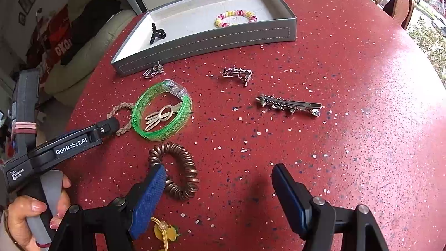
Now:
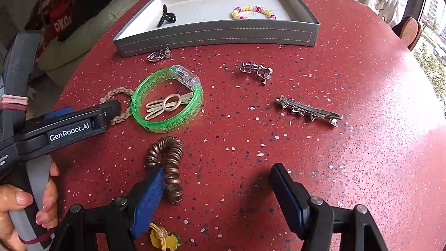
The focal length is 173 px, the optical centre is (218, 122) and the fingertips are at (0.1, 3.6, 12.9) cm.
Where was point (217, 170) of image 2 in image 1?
[206, 168]
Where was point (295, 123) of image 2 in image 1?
[276, 118]
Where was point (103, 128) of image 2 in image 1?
[99, 141]
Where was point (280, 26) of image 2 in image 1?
[259, 27]
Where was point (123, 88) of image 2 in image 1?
[125, 104]
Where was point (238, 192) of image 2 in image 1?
[225, 185]
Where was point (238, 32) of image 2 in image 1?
[221, 40]
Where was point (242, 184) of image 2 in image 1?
[229, 178]
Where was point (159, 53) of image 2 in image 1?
[153, 70]
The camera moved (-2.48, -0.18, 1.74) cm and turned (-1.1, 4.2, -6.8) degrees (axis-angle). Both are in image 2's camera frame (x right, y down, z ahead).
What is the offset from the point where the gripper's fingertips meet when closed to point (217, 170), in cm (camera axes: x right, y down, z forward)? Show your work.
Same point in image 1: (206, 168)
Lens distortion: small
With the camera's turn undone = (206, 168) rotated by (1.1, -4.2, 6.8) degrees = (188, 162)
Shift in x = 188 − 217 = -29 px
Pixels from centre = 188 − 218 = -30 px
Depth = (focal length × move right − pixels from centre × move ahead) / shift = (173 × (-2.48) − (-30) × 1.74) / (-29) = (-429.04 − (-52.2)) / (-29) = -376.84 / (-29) = 13.0 cm
Right of the camera ≈ -0.1 cm
Down from the camera ≈ 3.8 cm
Offset = (right, down, depth) − fingertips = (-0.1, 3.8, 13.0) − (0.1, 3.6, 12.9) = (-0.2, 0.2, 0.1) cm
Is that point where the fingertips would close? yes
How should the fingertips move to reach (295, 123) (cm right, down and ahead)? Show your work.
Same point in image 1: (276, 118)
Lens distortion: too large to triangulate
Depth ≈ 14.1 cm
Right of the camera ≈ 6.8 cm
Down from the camera ≈ 0.1 cm
Offset = (right, down, depth) − fingertips = (6.8, 0.1, 14.1) − (0.1, 3.6, 12.9) = (6.7, -3.5, 1.2) cm
Is that point where the fingertips would close? no
